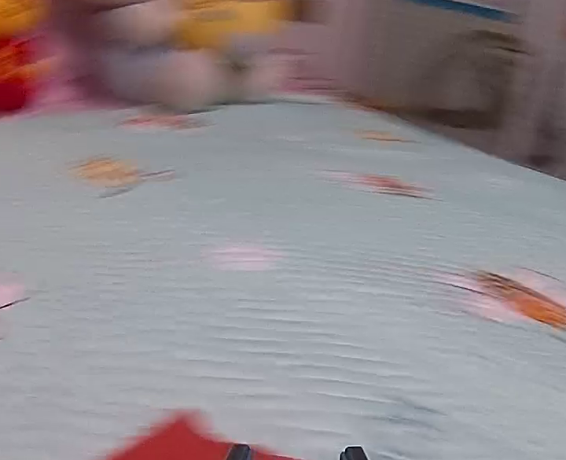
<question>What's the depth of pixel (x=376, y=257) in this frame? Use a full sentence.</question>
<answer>Seen from the camera, pixel (x=376, y=257) lies at a depth of 52.9 centimetres.</answer>
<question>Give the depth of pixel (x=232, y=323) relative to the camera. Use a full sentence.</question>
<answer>Seen from the camera, pixel (x=232, y=323) lies at a depth of 38.1 centimetres.</answer>
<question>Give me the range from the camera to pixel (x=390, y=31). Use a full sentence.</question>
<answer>Pixel (x=390, y=31) appears at a camera distance of 217.8 centimetres.</answer>
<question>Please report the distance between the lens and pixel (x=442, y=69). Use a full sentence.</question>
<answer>Measured from the camera, pixel (x=442, y=69) is 207.7 centimetres away.</answer>
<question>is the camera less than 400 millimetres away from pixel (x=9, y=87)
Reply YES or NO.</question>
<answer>NO.</answer>
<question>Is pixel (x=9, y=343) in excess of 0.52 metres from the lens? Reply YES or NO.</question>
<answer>NO.</answer>
